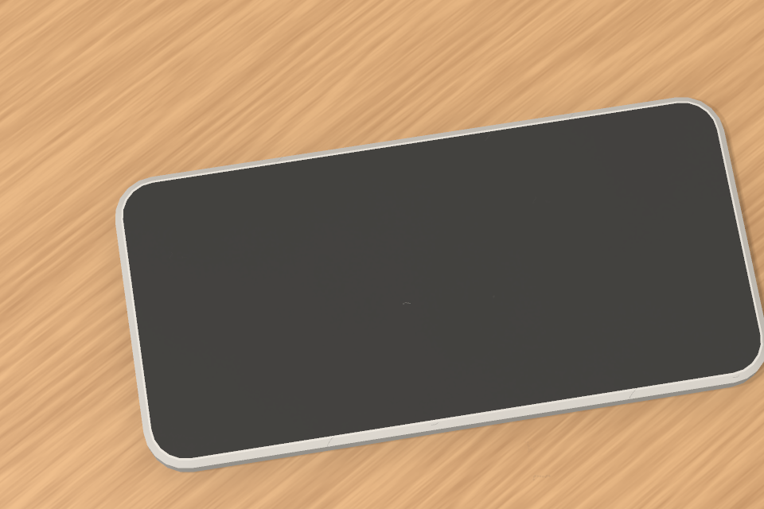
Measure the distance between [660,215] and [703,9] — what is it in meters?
0.057

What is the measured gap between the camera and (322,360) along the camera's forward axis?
0.508 metres

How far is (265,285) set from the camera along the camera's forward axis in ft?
1.683

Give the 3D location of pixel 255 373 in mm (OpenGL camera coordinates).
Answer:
(-29, -27, -508)

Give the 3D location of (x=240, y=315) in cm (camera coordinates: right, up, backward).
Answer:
(-3.2, -1.4, -51.1)

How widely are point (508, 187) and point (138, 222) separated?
86mm

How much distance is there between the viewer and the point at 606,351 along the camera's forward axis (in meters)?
0.509

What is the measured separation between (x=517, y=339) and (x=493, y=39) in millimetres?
77

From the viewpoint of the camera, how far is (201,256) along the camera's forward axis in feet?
1.689

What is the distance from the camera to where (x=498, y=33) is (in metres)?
0.539

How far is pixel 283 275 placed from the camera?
20.23 inches

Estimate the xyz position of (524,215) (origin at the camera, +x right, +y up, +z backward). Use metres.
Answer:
(0.033, 0.009, -0.518)

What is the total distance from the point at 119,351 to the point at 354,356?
0.182 feet

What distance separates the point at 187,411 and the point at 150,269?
0.035 meters

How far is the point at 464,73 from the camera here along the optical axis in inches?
21.09

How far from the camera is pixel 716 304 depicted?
1.681ft

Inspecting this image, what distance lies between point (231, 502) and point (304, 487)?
1.7cm

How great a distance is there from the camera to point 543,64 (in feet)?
1.760
